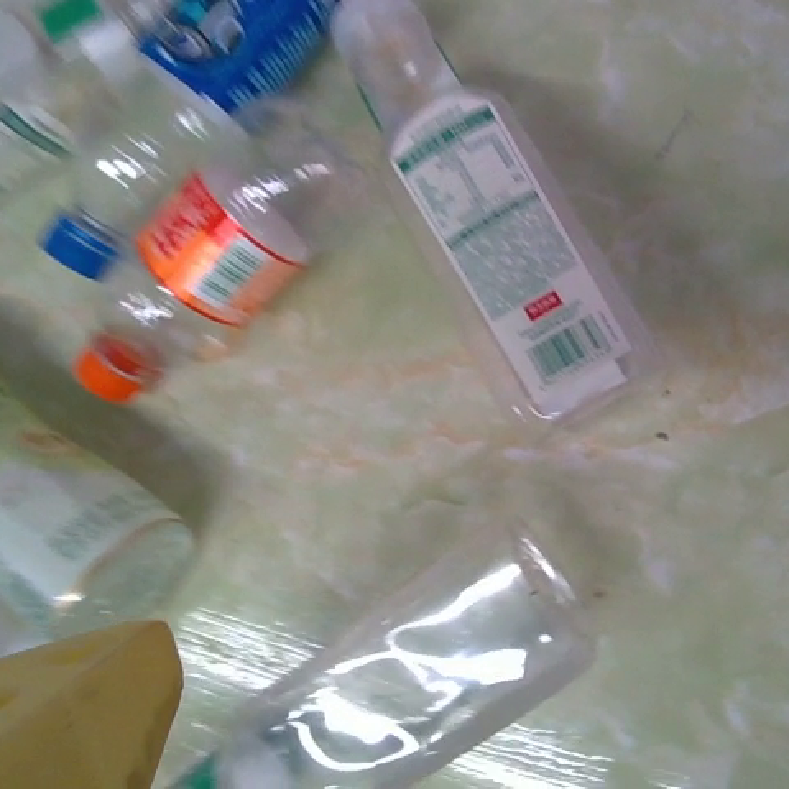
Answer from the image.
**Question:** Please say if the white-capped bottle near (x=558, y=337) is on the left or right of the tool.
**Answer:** right

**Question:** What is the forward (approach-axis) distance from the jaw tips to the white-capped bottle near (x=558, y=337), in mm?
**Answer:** 136 mm

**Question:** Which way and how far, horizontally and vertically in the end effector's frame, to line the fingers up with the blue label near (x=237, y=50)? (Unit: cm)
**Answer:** left 10.7 cm / up 9.3 cm

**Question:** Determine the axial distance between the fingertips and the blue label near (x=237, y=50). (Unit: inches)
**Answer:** 9.4 in

